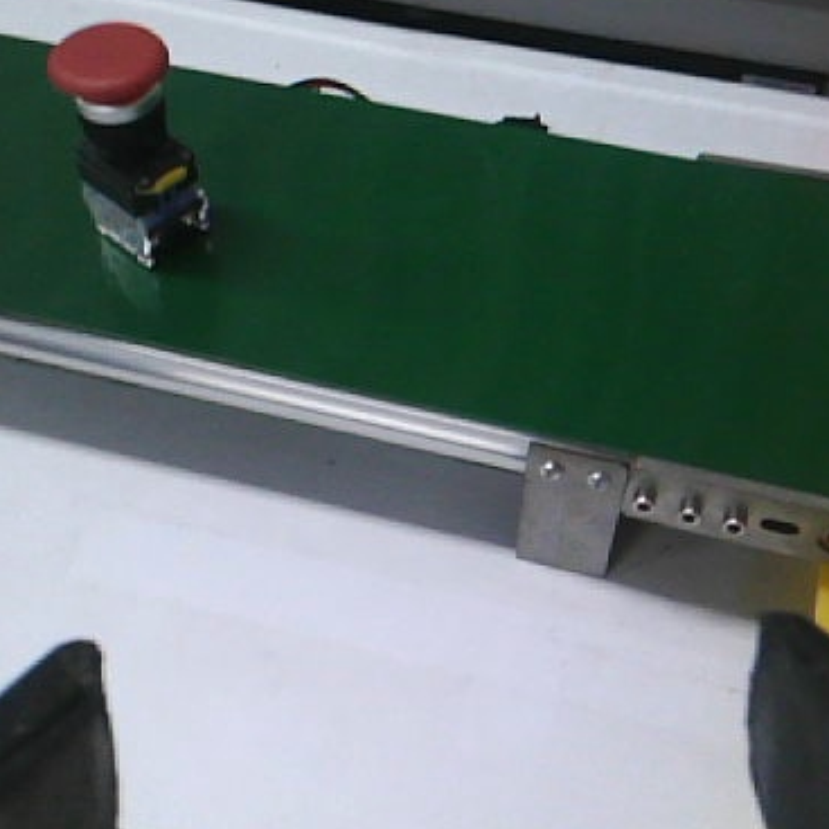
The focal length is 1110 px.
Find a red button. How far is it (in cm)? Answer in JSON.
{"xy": [113, 61], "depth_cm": 35.6}
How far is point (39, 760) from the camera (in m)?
0.093
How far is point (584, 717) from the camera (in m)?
0.371
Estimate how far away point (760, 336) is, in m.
0.381
